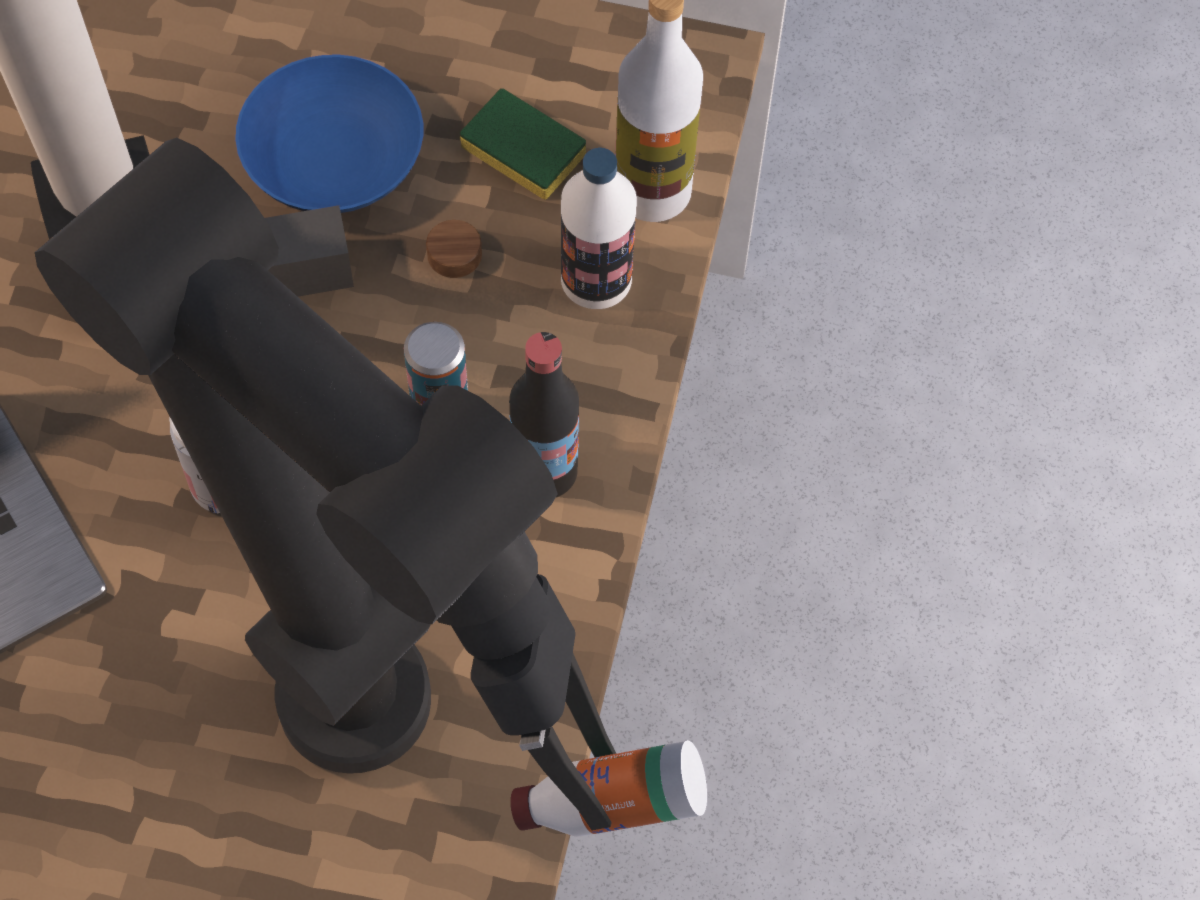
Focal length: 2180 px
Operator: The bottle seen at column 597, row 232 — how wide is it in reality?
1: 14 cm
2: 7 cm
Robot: 2
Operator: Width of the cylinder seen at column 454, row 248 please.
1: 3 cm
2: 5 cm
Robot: 2
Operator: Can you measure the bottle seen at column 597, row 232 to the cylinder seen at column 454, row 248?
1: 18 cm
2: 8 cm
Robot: 1
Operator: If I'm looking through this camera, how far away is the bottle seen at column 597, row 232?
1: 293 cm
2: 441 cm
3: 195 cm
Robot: 3
